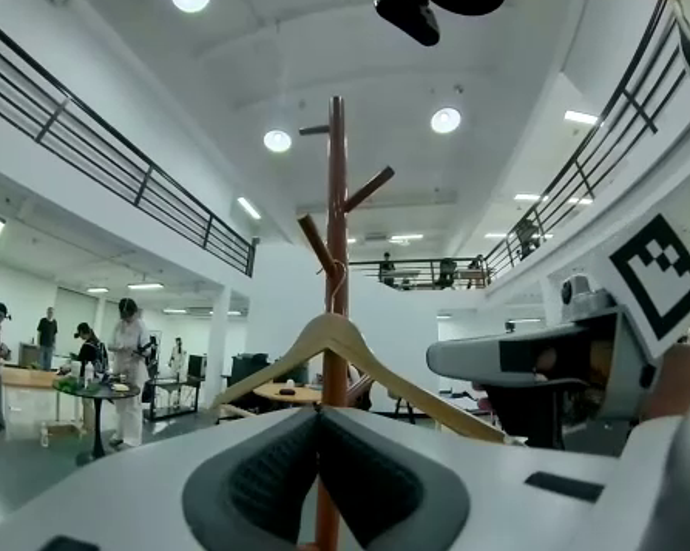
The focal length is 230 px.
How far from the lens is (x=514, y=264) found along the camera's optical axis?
551.9cm

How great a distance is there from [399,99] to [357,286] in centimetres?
392.5

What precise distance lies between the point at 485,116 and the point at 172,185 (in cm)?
631.3

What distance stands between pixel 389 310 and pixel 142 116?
18.282 feet

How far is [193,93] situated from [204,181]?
1770mm

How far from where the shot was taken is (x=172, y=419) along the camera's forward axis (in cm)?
278.3

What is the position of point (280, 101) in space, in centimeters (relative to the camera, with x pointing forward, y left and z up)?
(404.8, 120.9, 356.1)

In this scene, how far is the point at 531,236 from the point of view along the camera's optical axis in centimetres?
473.7

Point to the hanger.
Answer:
[329,327]

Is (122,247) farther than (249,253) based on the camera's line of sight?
No

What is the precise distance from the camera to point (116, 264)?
2.957m

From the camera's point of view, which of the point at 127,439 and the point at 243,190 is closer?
the point at 127,439

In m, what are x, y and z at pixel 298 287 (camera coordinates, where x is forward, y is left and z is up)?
(4.989, 1.005, -0.264)

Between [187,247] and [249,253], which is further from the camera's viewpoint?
[249,253]

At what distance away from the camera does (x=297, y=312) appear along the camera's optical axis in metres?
4.774

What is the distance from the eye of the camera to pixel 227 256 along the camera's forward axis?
16.133 ft

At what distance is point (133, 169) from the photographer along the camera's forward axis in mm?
2471

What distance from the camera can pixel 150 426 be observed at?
2.293 metres
